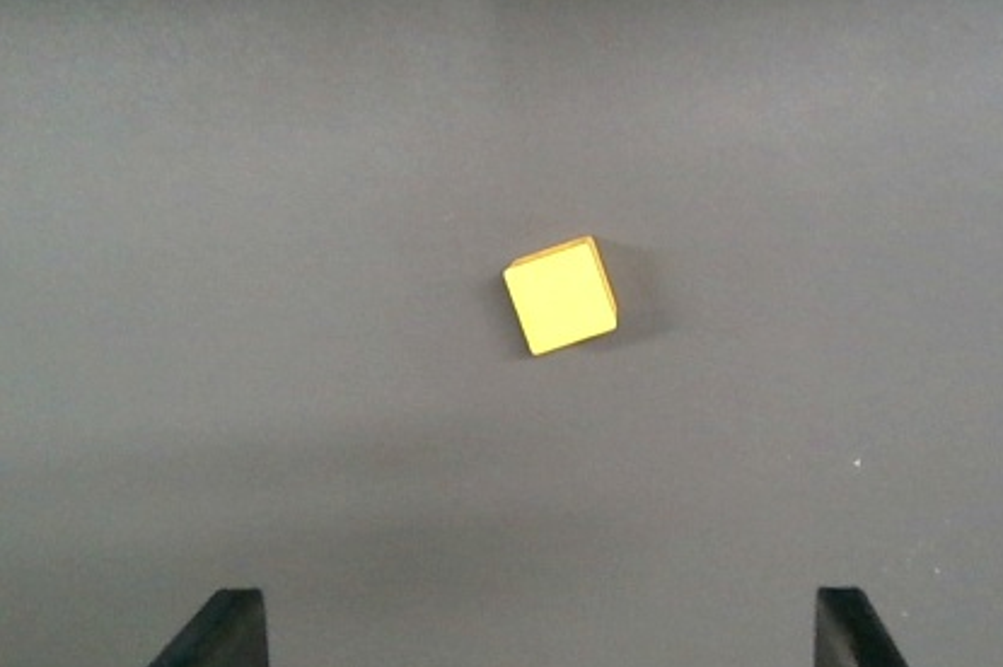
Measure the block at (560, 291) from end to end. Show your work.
Actual span ≈ 5.4 cm
Endpoints: (546, 248), (577, 342)
Span in pixels = √((577 - 546)² + (342 - 248)²) = 99 px
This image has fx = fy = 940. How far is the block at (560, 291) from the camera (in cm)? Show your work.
Depth = focal length × actual span / span in pixels = 940 × 5.4 / 99 = 51.3 cm
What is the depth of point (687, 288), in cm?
56.0
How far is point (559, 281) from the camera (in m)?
0.51
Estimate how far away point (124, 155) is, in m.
0.56
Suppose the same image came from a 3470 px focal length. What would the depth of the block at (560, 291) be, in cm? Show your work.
Depth = focal length × actual span / span in pixels = 3470 × 5.4 / 99 = 189.3 cm
